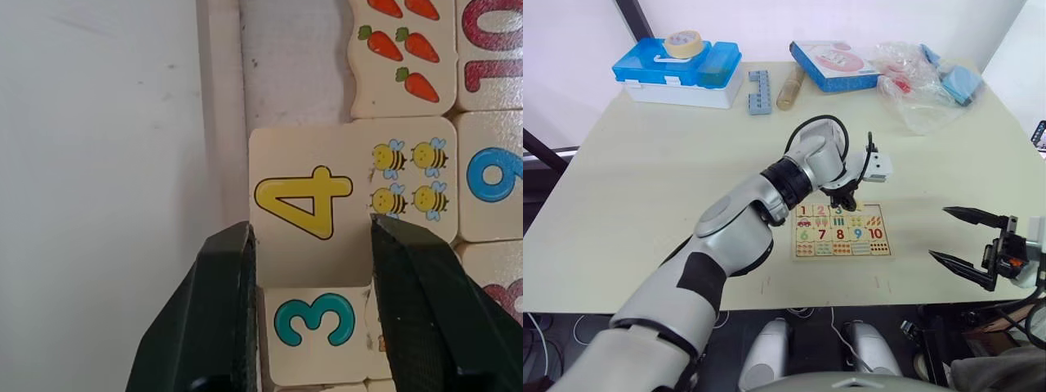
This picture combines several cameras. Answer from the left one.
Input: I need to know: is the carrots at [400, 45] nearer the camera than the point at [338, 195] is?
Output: No
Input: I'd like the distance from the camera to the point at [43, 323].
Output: 127 millimetres
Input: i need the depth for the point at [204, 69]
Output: 122 millimetres
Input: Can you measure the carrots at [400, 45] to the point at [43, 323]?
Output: 122 millimetres
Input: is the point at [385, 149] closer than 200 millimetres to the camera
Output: Yes
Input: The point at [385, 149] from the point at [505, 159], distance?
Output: 34 millimetres
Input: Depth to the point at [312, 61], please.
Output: 122 millimetres
